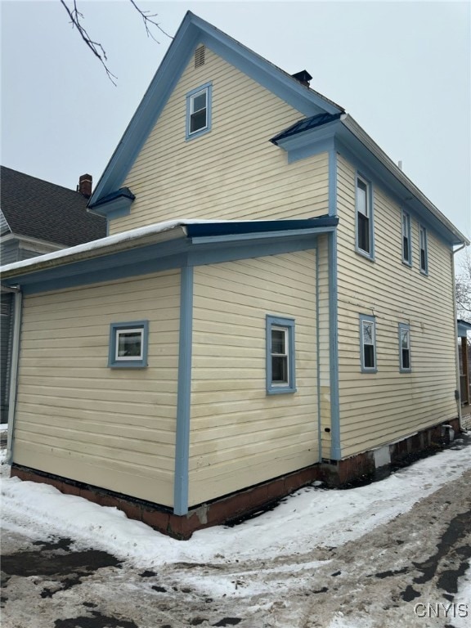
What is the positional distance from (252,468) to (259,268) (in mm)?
2885

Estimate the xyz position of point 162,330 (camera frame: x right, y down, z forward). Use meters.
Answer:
(-0.93, 0.21, 5.88)

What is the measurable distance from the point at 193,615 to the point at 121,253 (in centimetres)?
425

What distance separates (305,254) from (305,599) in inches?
217

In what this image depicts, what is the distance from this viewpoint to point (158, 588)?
4219 mm

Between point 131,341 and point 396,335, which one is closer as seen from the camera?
point 131,341

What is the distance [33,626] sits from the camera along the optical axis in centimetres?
353

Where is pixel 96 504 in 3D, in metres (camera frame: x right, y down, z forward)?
(-1.90, 2.60, 6.29)

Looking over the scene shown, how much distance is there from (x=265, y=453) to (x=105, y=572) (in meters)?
2.86

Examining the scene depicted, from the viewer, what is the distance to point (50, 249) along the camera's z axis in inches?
662

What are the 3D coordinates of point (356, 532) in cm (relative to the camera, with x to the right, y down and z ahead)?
(149, 271, 571)

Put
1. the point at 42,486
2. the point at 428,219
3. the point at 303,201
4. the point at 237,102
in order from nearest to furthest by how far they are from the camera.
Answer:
the point at 42,486
the point at 303,201
the point at 237,102
the point at 428,219

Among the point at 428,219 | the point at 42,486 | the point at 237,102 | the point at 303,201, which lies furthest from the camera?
the point at 428,219

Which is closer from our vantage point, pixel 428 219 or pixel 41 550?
pixel 41 550

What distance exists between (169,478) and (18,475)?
376 cm

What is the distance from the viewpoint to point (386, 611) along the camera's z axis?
3840 mm

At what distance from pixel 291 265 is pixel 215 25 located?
6.76 metres

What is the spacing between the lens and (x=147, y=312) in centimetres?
612

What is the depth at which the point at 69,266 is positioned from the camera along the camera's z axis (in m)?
7.07

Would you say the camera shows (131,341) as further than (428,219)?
No

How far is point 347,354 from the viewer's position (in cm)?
867

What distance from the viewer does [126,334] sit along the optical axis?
21.1ft

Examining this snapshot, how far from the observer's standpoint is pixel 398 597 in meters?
4.08
